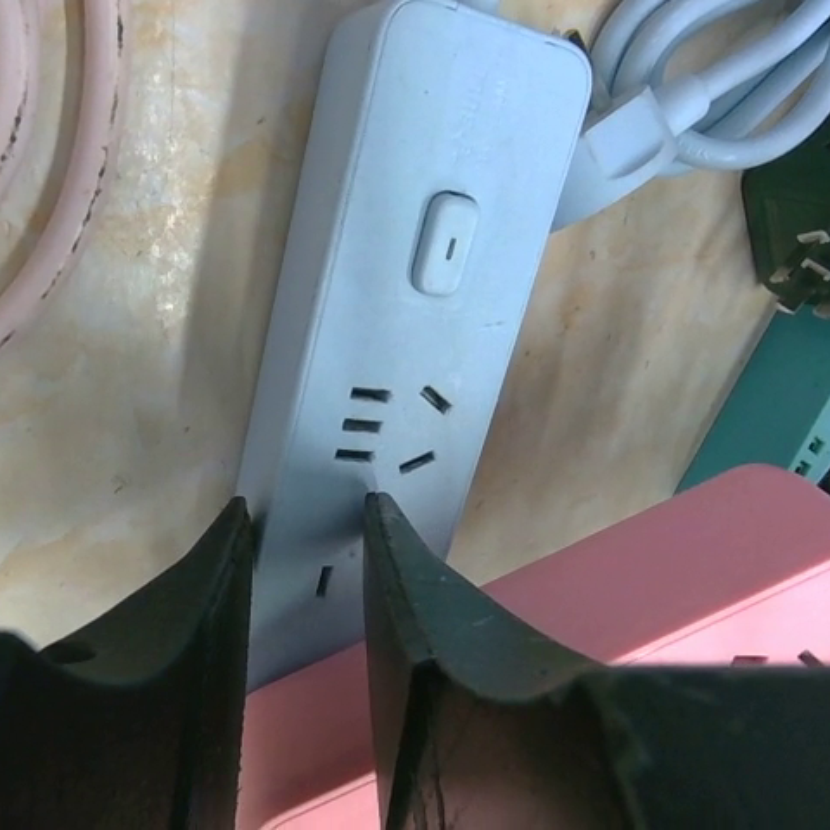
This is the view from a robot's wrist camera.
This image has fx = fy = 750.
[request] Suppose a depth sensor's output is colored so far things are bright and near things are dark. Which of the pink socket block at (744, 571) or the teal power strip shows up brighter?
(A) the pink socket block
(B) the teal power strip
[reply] B
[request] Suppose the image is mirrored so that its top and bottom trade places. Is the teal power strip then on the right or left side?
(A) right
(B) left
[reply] A
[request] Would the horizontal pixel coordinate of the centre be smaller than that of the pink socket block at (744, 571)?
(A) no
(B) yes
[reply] B
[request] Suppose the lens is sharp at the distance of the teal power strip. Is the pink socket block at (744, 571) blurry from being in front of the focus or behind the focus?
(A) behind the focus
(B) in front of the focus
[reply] B
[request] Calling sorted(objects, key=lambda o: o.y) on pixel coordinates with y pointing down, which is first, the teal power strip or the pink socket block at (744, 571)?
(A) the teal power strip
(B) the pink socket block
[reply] A
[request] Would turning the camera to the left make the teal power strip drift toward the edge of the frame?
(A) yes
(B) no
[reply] A
